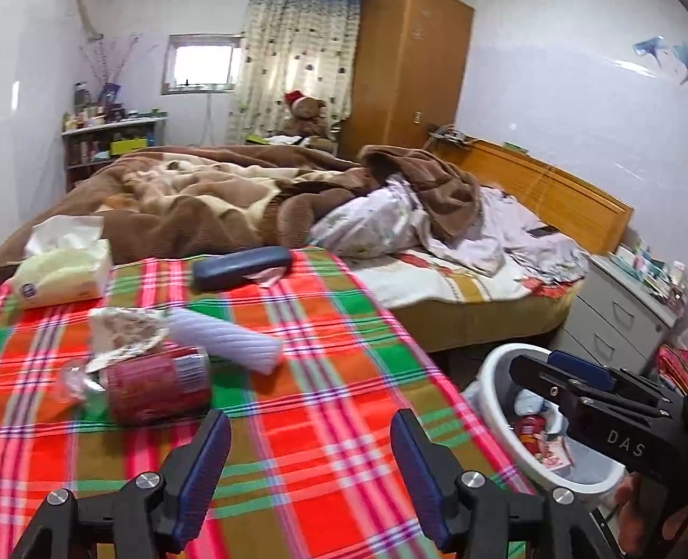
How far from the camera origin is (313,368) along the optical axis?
11.99 inches

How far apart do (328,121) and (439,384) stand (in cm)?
260.5

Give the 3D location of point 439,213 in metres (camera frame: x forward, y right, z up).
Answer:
(1.047, 0.318, 0.226)

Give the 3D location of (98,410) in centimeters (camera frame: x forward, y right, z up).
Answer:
(19.7, -20.1, -10.1)

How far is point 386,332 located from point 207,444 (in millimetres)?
312

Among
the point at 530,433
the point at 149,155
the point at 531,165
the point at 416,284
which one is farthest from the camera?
the point at 531,165

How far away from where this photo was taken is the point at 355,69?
2.302 meters

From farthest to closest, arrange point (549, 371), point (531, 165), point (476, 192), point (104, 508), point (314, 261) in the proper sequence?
1. point (531, 165)
2. point (476, 192)
3. point (314, 261)
4. point (549, 371)
5. point (104, 508)

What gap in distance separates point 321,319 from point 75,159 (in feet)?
7.685

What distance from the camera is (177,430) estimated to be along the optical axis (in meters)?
0.210

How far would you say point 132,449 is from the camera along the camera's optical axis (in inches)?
7.19

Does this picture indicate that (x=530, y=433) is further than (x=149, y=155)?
No

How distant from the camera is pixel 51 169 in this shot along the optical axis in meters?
1.349

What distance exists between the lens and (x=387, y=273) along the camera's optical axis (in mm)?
779

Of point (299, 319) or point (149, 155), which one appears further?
point (149, 155)

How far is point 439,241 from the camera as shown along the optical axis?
1009 millimetres

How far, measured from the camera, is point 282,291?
0.417 m

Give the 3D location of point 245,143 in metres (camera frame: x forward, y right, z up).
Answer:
(2.341, -0.735, 1.088)

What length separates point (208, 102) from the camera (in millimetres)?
2158

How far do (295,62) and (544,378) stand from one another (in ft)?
9.137

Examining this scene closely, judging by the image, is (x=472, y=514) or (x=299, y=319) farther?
(x=299, y=319)

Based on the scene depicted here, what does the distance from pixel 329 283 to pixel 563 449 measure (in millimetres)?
405

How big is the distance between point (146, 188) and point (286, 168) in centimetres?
54.9
